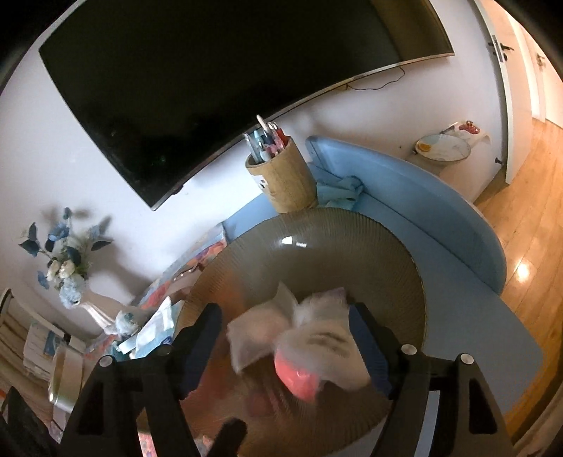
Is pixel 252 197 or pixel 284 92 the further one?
pixel 252 197

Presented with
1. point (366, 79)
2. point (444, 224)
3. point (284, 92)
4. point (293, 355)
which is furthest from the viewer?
point (366, 79)

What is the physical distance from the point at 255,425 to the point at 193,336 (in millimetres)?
190

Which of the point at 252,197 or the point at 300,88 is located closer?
the point at 300,88

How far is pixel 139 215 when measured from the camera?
0.45 meters

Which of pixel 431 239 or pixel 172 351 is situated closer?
pixel 172 351

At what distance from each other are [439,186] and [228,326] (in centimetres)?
30.2

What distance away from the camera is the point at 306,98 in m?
0.35

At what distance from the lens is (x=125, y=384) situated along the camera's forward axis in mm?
52

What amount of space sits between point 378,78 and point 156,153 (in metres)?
0.62

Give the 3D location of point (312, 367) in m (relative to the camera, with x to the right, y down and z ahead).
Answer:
(0.024, 0.100, 0.162)

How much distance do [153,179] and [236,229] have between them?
214 mm

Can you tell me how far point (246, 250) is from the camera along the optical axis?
0.983 ft

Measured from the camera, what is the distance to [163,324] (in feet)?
0.93

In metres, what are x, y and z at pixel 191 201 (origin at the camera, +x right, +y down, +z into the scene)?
(-0.223, -0.114, 0.484)

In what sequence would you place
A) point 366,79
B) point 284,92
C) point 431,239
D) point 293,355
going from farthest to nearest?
1. point 366,79
2. point 284,92
3. point 431,239
4. point 293,355

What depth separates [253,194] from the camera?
0.53m

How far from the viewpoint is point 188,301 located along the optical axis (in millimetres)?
279

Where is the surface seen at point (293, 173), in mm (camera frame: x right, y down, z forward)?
(16, -130, 359)

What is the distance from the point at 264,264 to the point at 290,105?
29.9 centimetres

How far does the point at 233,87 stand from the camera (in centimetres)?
29.5

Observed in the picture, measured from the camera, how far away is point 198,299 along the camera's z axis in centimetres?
28.1

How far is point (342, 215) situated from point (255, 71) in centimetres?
30.4
